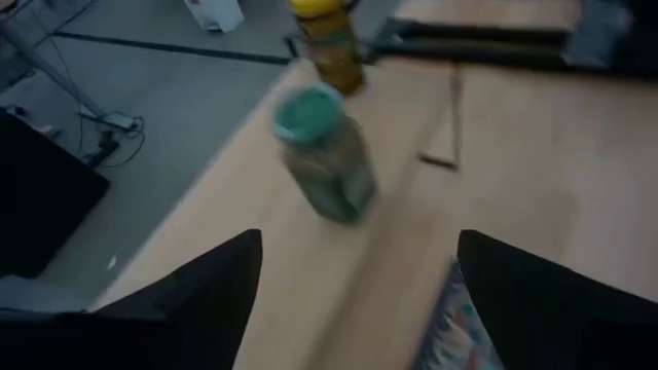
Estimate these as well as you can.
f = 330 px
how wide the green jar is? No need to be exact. approximately 5cm
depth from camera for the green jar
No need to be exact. approximately 19cm
